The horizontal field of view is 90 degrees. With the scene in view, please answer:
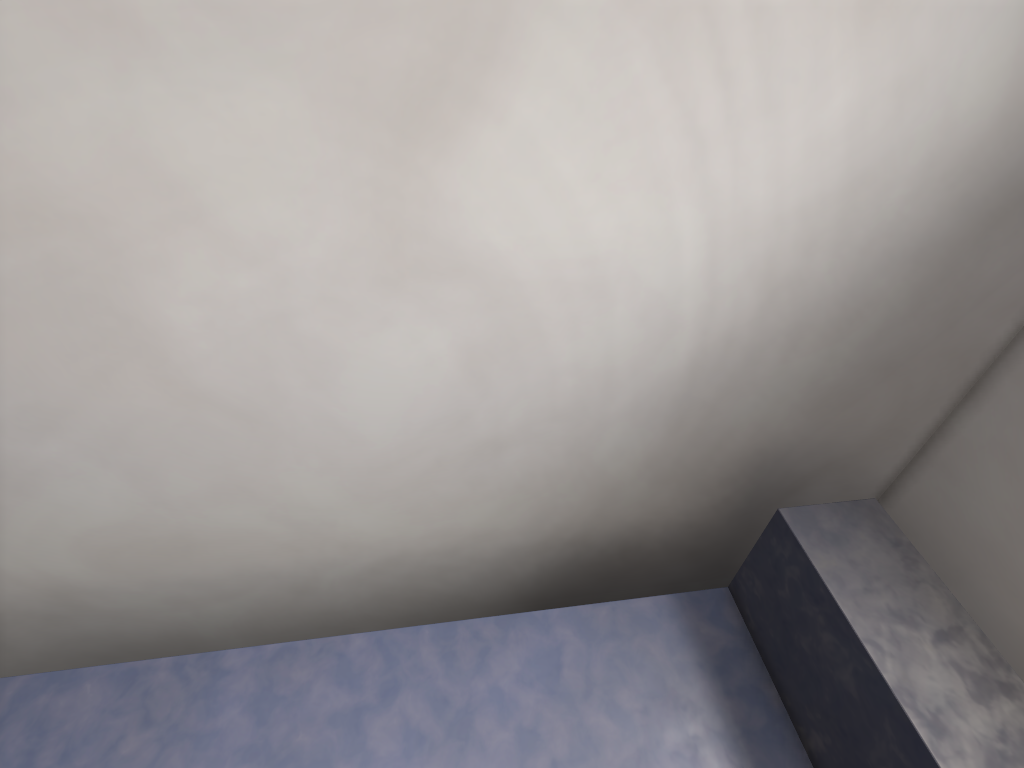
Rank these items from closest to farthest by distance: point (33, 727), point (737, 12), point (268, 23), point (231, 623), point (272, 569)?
point (268, 23) → point (737, 12) → point (33, 727) → point (272, 569) → point (231, 623)

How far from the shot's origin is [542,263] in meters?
0.754

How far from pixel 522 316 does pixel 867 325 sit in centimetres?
63.8

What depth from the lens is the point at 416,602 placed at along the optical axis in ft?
4.505

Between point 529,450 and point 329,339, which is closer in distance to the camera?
point 329,339

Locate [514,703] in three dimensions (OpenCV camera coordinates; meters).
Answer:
(0.004, 0.502, 0.807)

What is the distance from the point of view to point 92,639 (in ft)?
4.156

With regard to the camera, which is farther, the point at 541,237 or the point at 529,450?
the point at 529,450

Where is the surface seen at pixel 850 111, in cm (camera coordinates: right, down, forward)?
(44.1, -35.5, 67.0)

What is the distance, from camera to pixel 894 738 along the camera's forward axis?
24.00 inches

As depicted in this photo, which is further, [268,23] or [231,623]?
[231,623]

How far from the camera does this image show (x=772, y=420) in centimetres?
107.3

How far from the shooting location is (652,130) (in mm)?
650

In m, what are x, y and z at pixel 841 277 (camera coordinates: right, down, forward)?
(0.544, -0.176, 0.849)

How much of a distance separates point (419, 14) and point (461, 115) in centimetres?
10.5

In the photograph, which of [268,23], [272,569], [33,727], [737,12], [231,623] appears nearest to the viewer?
[268,23]

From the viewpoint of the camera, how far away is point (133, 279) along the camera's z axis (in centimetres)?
68.3

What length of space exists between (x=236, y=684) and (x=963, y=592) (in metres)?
1.478

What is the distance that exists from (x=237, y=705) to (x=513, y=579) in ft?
2.345

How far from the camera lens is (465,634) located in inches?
34.78

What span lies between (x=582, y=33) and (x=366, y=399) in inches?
24.11

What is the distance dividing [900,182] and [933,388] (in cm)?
54.9

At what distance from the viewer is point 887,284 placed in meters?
0.872
